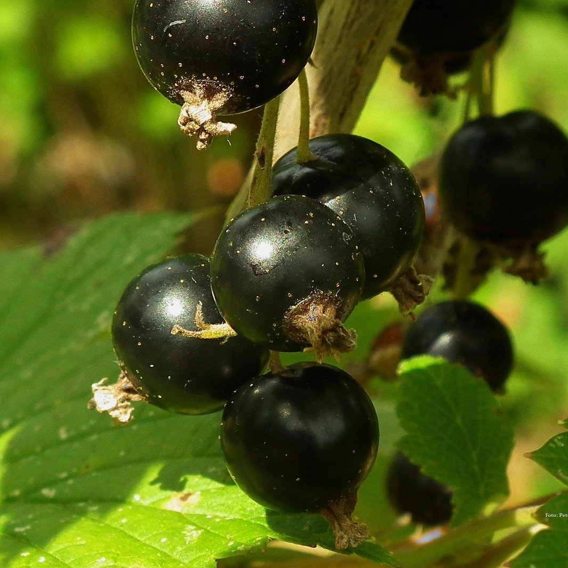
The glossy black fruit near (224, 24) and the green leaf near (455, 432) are 0.05 meters apart.
